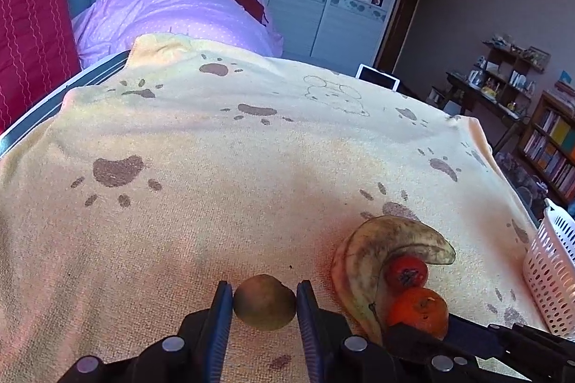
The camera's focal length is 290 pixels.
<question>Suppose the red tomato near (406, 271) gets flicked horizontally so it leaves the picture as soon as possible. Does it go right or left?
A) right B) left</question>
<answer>A</answer>
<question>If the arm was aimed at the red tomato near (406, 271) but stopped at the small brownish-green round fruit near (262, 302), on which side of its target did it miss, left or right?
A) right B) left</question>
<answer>B</answer>
